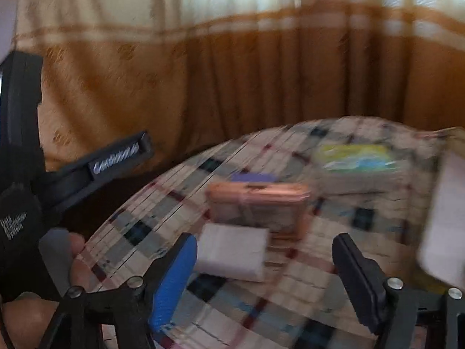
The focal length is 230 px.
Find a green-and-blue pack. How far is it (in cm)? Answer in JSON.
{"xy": [361, 164], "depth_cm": 19.4}
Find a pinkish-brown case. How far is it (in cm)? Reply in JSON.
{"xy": [261, 208], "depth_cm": 15.5}
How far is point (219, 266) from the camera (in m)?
0.137
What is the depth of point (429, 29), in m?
0.267
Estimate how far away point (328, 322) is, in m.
0.117
